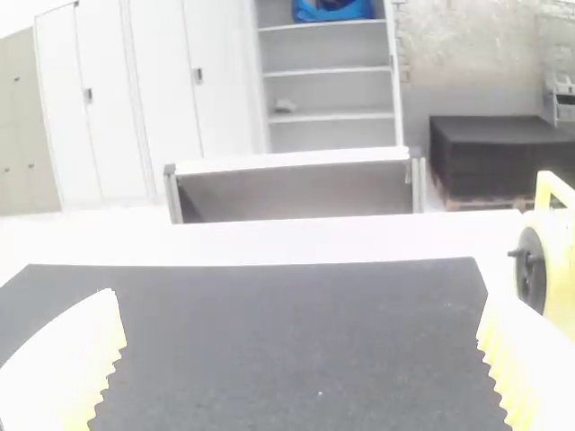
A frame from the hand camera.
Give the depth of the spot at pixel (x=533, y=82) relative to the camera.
about 3.89 meters
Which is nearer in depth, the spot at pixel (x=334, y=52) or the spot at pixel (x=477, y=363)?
the spot at pixel (x=477, y=363)
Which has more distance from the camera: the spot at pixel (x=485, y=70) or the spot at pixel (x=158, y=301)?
the spot at pixel (x=485, y=70)
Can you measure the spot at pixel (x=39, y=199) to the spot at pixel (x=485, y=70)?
about 4.52 meters
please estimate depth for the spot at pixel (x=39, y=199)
about 4.49 meters
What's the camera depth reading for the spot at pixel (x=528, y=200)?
about 3.06 meters
